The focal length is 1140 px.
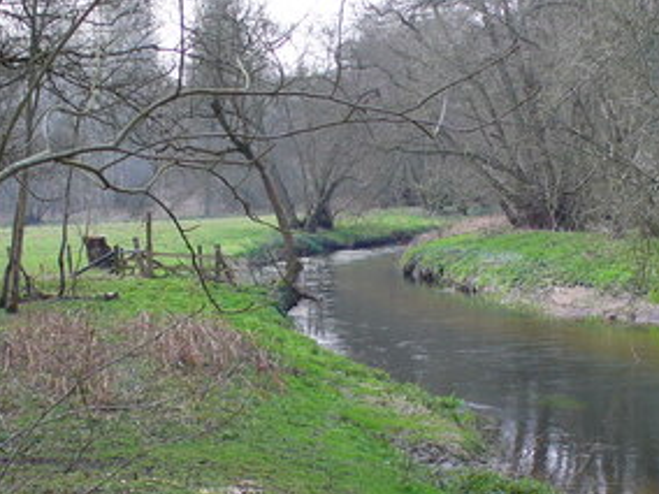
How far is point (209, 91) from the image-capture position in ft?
12.3

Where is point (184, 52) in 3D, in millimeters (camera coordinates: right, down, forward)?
(-513, -688, 4132)

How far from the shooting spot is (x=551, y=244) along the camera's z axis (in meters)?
33.8

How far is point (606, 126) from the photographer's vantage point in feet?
96.2

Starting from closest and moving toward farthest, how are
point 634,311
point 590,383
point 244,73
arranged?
point 244,73 → point 590,383 → point 634,311

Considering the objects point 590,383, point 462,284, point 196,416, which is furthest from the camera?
point 462,284

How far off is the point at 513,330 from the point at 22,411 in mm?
14849

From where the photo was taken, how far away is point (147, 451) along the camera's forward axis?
10089 millimetres

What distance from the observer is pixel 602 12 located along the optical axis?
22.0 metres

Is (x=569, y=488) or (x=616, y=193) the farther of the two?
(x=616, y=193)

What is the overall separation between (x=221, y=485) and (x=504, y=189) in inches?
1130

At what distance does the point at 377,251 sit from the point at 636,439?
33.2m

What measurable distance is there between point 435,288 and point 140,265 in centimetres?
940

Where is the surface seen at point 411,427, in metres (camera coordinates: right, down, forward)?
(1.02, 2.23, 13.97)

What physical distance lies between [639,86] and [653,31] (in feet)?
16.5

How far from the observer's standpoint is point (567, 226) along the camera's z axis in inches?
1450

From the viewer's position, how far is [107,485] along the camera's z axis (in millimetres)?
8238

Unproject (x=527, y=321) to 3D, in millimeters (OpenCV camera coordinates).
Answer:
(4456, 1672, 25547)

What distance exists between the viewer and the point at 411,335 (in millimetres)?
24007

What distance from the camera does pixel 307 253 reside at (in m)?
43.9

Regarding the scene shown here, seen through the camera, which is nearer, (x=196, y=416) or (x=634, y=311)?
(x=196, y=416)

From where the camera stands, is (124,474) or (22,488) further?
(124,474)

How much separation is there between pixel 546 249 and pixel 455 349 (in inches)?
466
